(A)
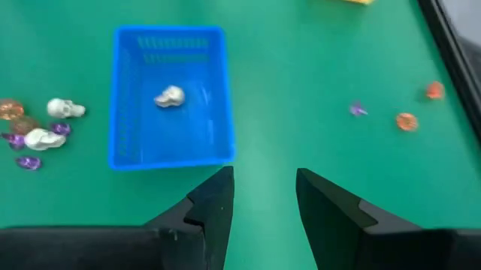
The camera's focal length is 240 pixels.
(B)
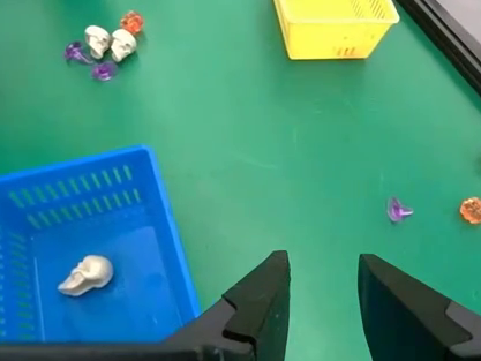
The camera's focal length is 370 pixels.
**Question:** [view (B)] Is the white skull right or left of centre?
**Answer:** left

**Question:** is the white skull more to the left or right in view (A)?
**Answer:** left

